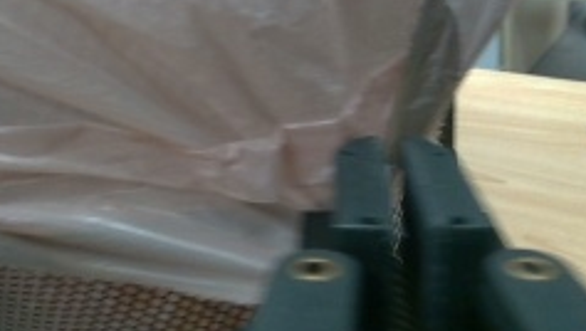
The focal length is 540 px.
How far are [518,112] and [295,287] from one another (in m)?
0.478

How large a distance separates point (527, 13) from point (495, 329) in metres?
1.868

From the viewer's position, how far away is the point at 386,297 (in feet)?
0.254

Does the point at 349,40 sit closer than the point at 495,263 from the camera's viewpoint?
No

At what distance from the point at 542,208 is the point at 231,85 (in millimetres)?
309

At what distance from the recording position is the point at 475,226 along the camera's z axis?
0.075 m

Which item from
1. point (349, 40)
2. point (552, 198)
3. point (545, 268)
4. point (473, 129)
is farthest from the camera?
point (473, 129)

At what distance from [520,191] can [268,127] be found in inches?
12.29

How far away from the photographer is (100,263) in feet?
0.459

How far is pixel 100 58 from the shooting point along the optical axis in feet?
0.482

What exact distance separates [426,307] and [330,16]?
0.270 feet

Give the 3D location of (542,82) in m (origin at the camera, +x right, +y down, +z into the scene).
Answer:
(0.257, -0.085, 0.527)

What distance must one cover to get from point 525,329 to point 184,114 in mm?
109

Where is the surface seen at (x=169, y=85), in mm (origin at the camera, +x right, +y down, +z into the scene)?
(-33, -22, 146)

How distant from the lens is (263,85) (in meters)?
0.142

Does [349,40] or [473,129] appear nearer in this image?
[349,40]

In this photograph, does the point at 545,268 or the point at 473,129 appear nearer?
the point at 545,268

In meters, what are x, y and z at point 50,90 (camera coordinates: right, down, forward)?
(-0.063, -0.020, 0.145)

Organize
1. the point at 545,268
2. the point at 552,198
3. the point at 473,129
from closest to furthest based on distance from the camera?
1. the point at 545,268
2. the point at 552,198
3. the point at 473,129

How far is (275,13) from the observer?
0.456 feet

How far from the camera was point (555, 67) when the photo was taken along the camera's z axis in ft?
5.879

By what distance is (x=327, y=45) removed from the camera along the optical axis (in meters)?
0.136

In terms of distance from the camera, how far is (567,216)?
363 mm
